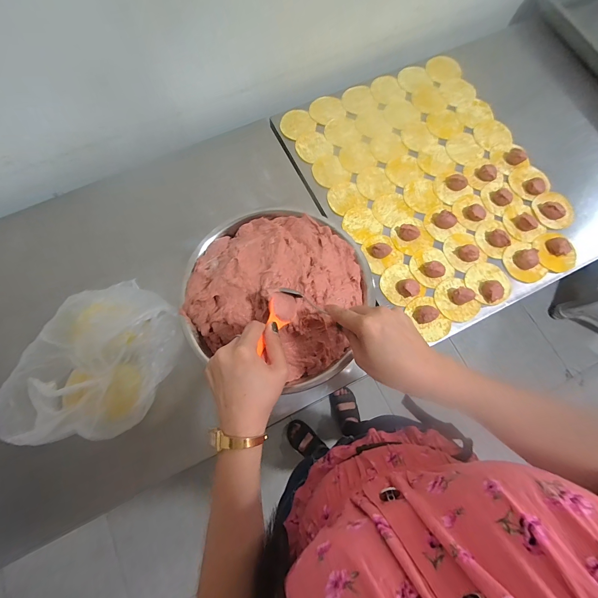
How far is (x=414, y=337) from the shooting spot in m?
0.294

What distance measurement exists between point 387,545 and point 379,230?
51.3cm

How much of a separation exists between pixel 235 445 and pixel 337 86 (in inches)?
31.11

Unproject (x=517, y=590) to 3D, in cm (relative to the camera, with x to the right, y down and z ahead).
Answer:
(11.0, 14.7, 15.1)

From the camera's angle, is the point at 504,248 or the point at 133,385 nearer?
the point at 133,385

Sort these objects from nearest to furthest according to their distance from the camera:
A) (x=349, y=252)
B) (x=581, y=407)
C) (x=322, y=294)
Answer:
1. (x=322, y=294)
2. (x=349, y=252)
3. (x=581, y=407)

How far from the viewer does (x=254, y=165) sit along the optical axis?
0.676m

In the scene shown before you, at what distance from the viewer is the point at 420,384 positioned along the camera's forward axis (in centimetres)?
27.9

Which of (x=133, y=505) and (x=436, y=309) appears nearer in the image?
(x=436, y=309)

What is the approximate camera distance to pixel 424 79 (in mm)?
707

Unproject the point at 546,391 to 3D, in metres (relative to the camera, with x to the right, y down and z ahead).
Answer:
(1.092, 0.410, 1.317)

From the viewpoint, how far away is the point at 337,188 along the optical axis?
63.0 cm

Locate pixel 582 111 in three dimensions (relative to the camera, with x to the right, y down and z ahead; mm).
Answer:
(688, -455, 724)

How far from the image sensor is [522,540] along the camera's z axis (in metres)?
0.167

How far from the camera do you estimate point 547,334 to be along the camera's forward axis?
1357mm

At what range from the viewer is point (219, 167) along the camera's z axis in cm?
68.7

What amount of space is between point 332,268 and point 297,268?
0.060 m

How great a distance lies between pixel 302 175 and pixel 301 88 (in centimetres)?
22.0

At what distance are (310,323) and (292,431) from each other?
3.151ft

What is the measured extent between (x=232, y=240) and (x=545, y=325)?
1.540 metres

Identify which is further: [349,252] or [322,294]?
[349,252]

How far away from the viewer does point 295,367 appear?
1.378 ft

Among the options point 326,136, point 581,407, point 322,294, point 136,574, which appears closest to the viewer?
point 322,294
